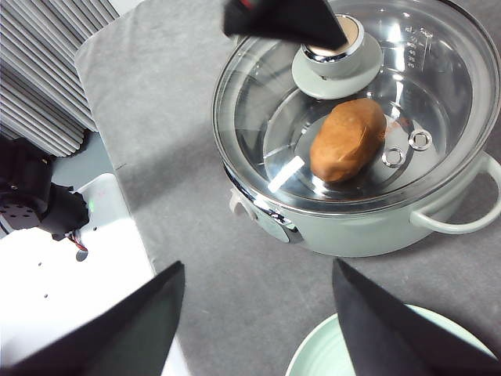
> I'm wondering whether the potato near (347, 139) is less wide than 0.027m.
no
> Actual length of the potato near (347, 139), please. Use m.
about 0.090m
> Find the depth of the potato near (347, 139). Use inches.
about 12.9in
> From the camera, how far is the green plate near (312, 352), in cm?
about 34.2cm
